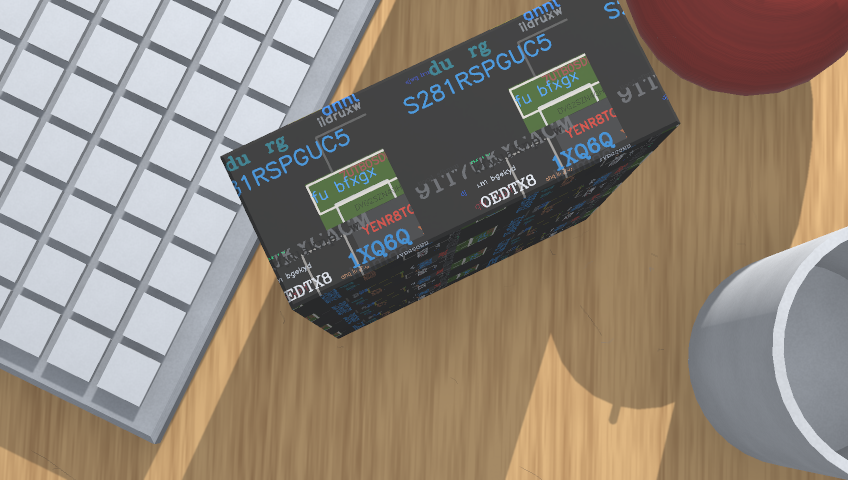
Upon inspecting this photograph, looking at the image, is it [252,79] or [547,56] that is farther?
[252,79]

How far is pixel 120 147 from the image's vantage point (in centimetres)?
45.5

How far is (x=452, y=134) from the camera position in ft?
0.977

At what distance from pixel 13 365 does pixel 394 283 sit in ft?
0.543

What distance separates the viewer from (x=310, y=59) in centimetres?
46.2

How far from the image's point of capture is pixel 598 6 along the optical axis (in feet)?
0.989

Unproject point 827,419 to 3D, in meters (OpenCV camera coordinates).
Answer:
(0.140, 0.062, 0.458)

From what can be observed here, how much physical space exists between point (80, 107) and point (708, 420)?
24.3 centimetres

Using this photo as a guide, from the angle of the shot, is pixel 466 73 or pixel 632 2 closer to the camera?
pixel 466 73

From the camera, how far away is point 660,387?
463 mm

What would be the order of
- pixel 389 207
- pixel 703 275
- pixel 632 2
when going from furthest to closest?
pixel 703 275 → pixel 632 2 → pixel 389 207

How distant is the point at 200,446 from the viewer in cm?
46.0

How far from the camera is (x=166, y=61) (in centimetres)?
45.8

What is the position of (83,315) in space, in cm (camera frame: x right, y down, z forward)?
(-11.5, 2.6, 44.8)

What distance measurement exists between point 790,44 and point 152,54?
0.700 feet

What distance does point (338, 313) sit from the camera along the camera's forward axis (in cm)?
36.2

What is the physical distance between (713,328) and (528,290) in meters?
0.069

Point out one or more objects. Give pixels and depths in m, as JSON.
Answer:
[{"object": "box", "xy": [452, 162], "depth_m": 0.297}]
